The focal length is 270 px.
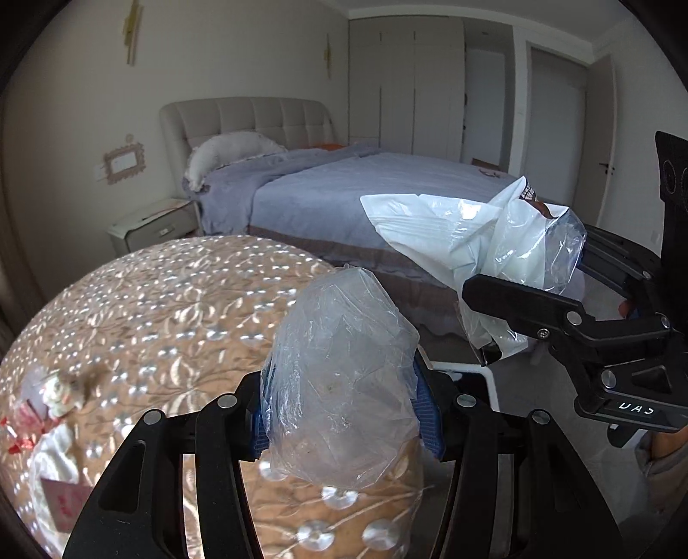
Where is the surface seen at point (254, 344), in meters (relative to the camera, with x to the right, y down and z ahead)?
(-0.099, 0.062, 0.274)

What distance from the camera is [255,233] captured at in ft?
3.814

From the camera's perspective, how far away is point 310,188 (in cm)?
101.2

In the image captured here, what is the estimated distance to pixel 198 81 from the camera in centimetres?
116.9

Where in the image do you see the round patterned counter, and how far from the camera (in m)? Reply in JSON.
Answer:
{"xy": [172, 301], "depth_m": 0.333}

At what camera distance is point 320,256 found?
1.049 metres

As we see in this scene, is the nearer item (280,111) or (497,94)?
(280,111)

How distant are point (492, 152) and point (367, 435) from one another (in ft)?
13.860

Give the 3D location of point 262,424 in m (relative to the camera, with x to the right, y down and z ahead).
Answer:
(-0.026, 0.043, 0.072)

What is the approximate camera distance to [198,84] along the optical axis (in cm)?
118.4

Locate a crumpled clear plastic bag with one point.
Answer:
(344, 387)

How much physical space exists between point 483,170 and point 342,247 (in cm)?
161.3

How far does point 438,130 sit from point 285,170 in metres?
2.363

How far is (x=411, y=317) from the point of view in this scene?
3.315ft

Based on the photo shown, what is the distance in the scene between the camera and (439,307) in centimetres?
91.7

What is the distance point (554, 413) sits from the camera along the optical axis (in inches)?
25.13

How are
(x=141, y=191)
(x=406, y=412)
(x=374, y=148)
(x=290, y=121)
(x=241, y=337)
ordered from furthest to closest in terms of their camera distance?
1. (x=374, y=148)
2. (x=290, y=121)
3. (x=141, y=191)
4. (x=241, y=337)
5. (x=406, y=412)

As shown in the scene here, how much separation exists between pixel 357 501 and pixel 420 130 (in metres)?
3.456

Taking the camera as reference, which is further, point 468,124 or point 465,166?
point 468,124
